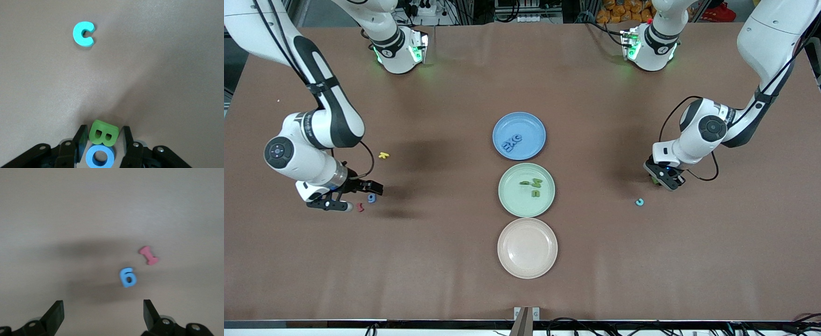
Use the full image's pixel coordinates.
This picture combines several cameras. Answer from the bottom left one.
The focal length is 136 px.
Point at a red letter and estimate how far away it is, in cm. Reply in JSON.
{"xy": [149, 254], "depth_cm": 22.3}
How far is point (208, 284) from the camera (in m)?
0.232
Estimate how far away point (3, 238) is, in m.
0.237
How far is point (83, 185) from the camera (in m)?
0.218
